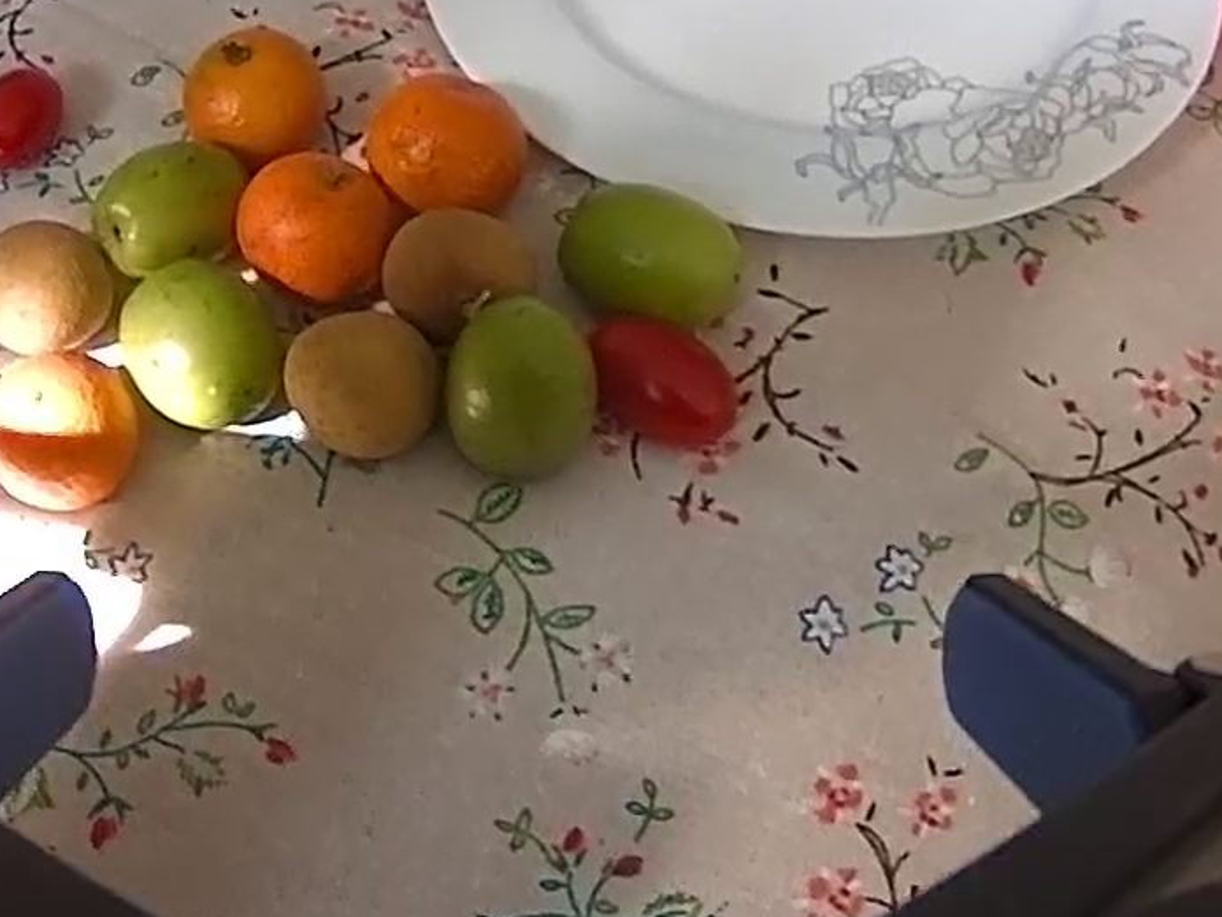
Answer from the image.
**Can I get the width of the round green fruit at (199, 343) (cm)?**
2.9

